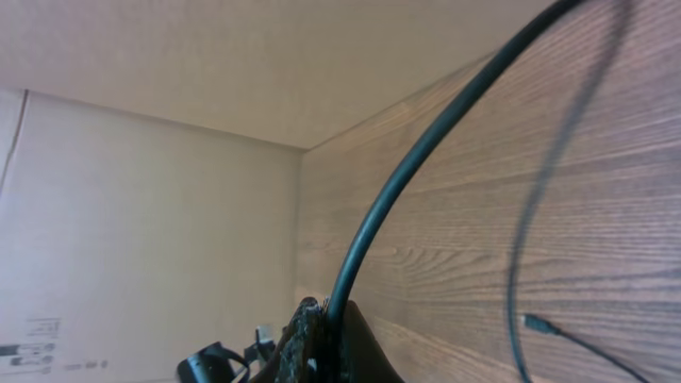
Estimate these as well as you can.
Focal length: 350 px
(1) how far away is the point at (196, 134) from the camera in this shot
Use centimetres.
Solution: 90.7 cm
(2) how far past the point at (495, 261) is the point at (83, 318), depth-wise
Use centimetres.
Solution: 35.1 cm
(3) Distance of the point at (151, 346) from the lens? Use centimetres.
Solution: 81.1 cm
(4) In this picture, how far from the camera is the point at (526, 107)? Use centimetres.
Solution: 39.2 cm
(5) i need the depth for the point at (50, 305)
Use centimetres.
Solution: 73.4 cm
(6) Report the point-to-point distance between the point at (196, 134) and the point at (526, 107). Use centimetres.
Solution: 78.3 cm
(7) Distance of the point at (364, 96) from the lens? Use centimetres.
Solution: 60.0 cm
